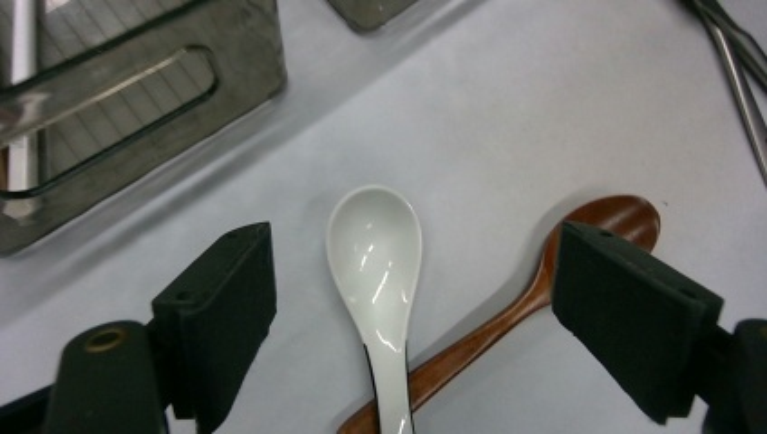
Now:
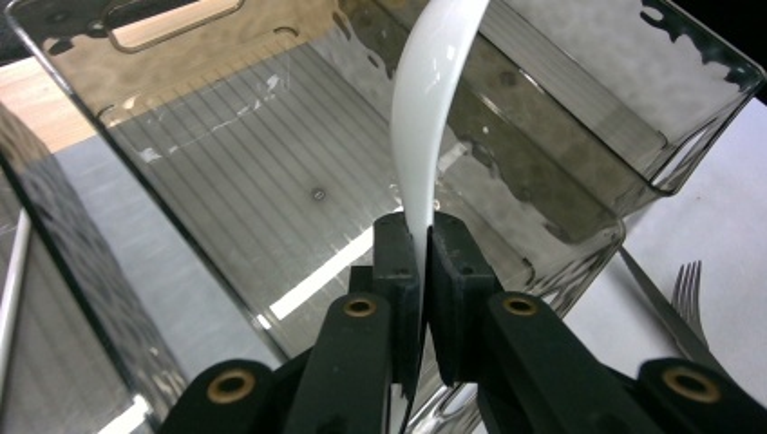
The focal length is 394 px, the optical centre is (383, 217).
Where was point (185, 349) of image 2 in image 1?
out of view
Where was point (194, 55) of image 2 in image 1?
out of view
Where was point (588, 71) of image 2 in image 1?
out of view
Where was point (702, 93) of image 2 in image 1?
out of view
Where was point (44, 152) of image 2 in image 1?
out of view
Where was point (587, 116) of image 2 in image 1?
out of view
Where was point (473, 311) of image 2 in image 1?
on the gripper
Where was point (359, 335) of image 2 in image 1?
on the gripper
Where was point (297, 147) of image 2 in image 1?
out of view
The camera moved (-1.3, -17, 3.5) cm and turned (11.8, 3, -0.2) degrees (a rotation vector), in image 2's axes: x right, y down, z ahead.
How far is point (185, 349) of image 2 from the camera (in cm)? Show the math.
Match in image 1: out of view, so can't triangulate
Depth by eye ≈ 19.6 cm
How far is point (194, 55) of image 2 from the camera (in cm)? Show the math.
Match in image 1: out of view, so can't triangulate
Depth by eye ≈ 25.1 cm
